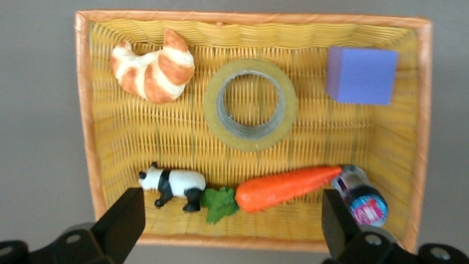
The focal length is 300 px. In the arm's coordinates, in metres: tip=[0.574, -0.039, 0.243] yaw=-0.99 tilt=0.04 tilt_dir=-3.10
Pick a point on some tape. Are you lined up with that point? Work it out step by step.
Tape: pixel (238, 136)
Where the gripper would land: (248, 116)
Error right in the image ≈ -0.011 m
Error up in the image ≈ -0.014 m
Image right, in the arm's axes = (cos(yaw), sin(yaw)) = (cos(-0.99), sin(-0.99)) = (0.549, -0.836)
Image up, in the arm's axes = (-sin(yaw), cos(yaw)) = (0.836, 0.549)
Move = error right × image right + error up × image up = -0.011 × (0.549, -0.836) + (-0.014) × (0.836, 0.549) = (-0.018, 0.002) m
Goal = tip + move = (0.574, -0.039) + (-0.018, 0.002) = (0.556, -0.037) m
Length of the move = √((-0.018)² + 0.002²) = 0.018 m
Lined up (within 0.02 m)? 0.018 < 0.02, so yes
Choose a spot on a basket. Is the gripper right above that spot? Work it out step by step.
Basket: pixel (130, 132)
Where the gripper would land: (248, 116)
Error right in the image ≈ -0.160 m
Error up in the image ≈ -0.017 m
Image right, in the arm's axes = (cos(yaw), sin(yaw)) = (cos(-0.99), sin(-0.99)) = (0.549, -0.836)
Image up, in the arm's axes = (-sin(yaw), cos(yaw)) = (0.836, 0.549)
Move = error right × image right + error up × image up = -0.160 × (0.549, -0.836) + (-0.017) × (0.836, 0.549) = (-0.102, 0.124) m
Goal = tip + move = (0.574, -0.039) + (-0.102, 0.124) = (0.472, 0.085) m
Length of the move = √((-0.102)² + 0.124²) = 0.161 m
Lined up (within 0.02 m)? 0.161 ≥ 0.02, so no
